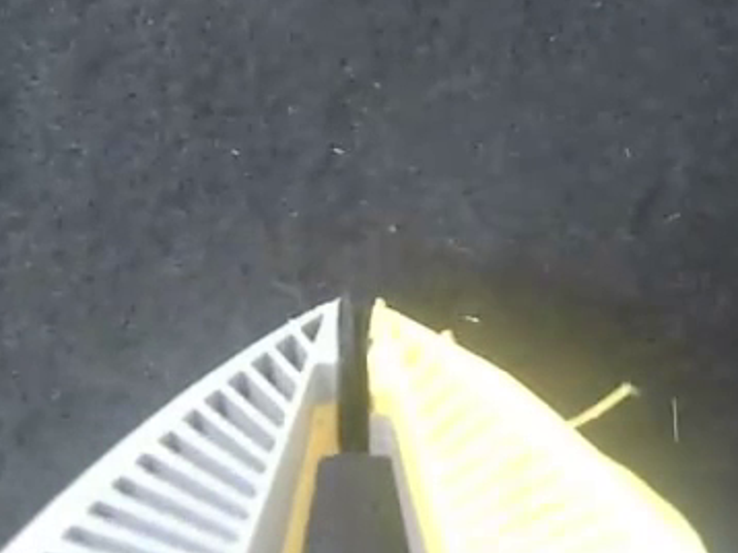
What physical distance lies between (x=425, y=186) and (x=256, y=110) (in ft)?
0.10

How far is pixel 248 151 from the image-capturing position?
0.14 m

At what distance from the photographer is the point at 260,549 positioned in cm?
9.0

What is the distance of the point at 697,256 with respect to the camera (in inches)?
5.41

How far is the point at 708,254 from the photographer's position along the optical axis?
137 millimetres

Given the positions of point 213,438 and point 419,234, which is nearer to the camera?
point 213,438

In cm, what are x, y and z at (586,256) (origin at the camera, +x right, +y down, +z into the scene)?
(3.3, -0.3, 13.9)

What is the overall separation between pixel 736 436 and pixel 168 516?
0.08 metres

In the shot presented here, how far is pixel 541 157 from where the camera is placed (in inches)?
5.55

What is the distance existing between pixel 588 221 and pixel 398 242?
0.095 feet

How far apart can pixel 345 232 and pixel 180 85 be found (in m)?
0.04

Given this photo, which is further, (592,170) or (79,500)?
(592,170)

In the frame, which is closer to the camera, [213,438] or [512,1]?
[213,438]

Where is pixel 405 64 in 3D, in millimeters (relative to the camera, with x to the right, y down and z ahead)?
(6, -33, 144)

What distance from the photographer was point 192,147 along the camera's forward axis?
14.6 cm

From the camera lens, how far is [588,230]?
0.457 feet

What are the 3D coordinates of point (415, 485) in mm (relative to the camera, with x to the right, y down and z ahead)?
(5, 22, 99)

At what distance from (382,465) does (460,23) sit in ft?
0.22

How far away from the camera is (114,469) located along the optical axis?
96 millimetres

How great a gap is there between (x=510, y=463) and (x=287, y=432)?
0.93 inches

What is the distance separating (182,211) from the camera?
5.73 inches
